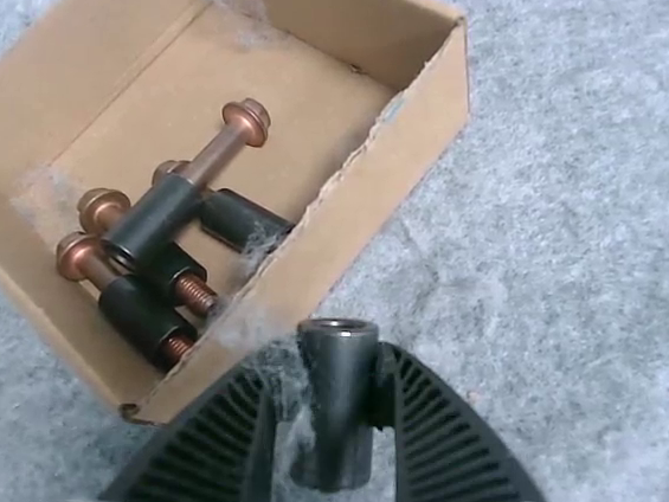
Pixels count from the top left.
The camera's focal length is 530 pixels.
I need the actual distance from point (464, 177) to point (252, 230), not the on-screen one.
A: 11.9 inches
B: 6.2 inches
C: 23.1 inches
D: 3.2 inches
D
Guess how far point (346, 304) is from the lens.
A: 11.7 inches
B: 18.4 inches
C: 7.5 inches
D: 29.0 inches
C
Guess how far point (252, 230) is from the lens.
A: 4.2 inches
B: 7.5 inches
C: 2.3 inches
B
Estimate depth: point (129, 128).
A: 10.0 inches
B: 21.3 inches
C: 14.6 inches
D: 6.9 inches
A
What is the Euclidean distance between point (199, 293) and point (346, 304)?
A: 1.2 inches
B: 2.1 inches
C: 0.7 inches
B
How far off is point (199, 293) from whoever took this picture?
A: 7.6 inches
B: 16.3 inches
A
